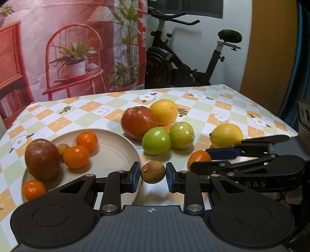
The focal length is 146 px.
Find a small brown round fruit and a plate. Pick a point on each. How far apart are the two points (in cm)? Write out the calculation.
Small brown round fruit: at (153, 171), depth ≈ 14.6 cm
Plate: at (116, 153), depth ≈ 23.8 cm
Offset in the image plane ≈ 6.1 cm
Depth offset = 23.8 - 14.6 = 9.2 cm
Distance = √(offset in the image plane² + depth offset²) = √(6.1² + 9.2²) = 11.0 cm
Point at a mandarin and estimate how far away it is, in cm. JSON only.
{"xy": [76, 156], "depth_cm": 19.3}
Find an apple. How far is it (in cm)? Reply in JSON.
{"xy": [42, 159], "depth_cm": 15.5}
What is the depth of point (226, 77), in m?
1.266
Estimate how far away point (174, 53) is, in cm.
120.6
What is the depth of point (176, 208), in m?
0.061
